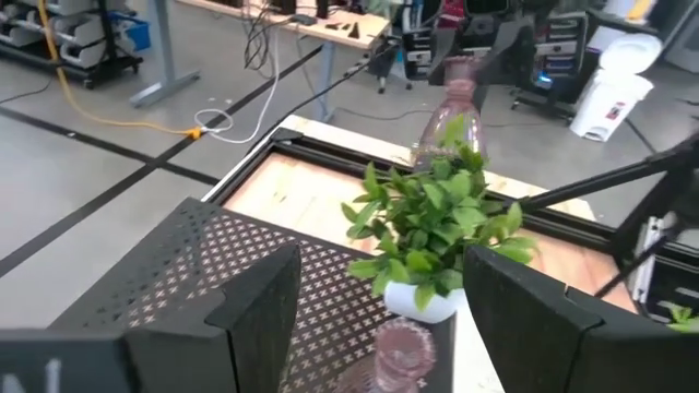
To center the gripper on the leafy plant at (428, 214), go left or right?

right

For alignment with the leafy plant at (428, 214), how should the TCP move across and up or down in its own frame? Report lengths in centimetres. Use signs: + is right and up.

[4.5, -4.4]

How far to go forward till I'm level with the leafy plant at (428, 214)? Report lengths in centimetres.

14.5

